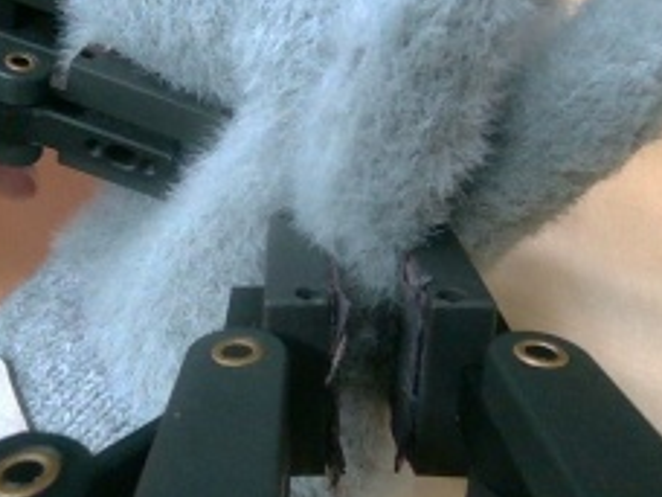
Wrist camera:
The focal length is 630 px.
Point (608, 303) appears at a camera distance of 217 mm.
In camera coordinates, point (283, 111) has a depth of 105 mm.
Measured point to point, point (614, 222) and point (236, 184) are 178 mm apart.
Point (614, 222) appears at a camera distance of 232 mm.
The estimated depth of point (460, 204) from the camera is 97 mm.
